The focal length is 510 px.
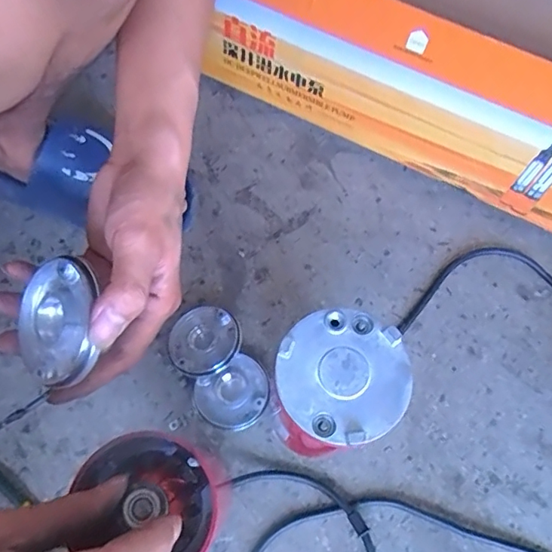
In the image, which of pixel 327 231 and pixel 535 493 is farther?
pixel 327 231

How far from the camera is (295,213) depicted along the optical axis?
1.934 feet

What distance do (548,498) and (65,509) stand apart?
449mm

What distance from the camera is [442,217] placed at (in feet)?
1.948

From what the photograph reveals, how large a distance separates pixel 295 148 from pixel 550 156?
0.915 feet

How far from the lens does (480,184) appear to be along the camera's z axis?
0.565 metres

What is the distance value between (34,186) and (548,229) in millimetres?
567

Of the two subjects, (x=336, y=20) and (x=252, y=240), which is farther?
(x=252, y=240)

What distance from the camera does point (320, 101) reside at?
582 mm

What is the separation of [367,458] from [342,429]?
0.819 ft

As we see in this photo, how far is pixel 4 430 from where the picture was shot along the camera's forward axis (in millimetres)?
491

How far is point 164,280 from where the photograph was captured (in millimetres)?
309

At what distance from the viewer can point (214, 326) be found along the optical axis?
1.694 ft

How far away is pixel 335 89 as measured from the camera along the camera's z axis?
0.557m

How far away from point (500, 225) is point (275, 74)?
1.033ft

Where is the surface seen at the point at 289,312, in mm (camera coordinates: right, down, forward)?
(14, 39, 545)

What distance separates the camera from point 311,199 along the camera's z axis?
0.598 metres

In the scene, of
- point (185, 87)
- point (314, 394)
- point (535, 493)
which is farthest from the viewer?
point (535, 493)

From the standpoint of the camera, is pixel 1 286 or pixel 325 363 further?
pixel 1 286

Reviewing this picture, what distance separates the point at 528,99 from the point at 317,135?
0.248 m

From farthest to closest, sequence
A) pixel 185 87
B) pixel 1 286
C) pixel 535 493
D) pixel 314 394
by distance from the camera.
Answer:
pixel 1 286
pixel 535 493
pixel 185 87
pixel 314 394

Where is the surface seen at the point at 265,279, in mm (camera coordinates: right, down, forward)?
(-12, 4, 560)

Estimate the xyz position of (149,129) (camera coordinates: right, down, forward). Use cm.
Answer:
(-7.9, -9.2, 31.8)
